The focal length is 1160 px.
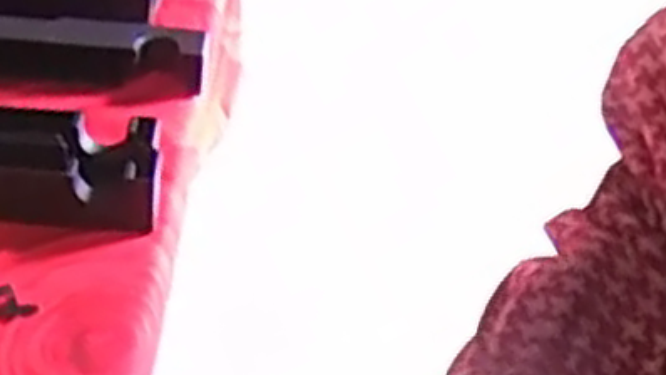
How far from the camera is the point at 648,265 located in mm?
362

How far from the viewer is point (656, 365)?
340mm

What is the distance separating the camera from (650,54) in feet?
1.310

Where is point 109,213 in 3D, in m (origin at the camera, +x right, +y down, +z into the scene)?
(-0.096, 0.011, 0.491)

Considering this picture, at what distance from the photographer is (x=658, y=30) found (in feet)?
1.317

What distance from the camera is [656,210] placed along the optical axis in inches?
14.85

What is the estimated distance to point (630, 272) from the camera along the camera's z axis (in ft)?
1.180

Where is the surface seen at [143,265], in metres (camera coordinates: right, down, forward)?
(-0.081, 0.033, 0.492)

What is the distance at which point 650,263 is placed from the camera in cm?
36.3

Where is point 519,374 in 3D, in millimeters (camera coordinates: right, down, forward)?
(53, 53, 334)

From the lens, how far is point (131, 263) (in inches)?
19.25

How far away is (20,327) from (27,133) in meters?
0.095

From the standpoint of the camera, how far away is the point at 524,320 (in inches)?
13.87

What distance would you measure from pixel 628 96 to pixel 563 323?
0.105 meters
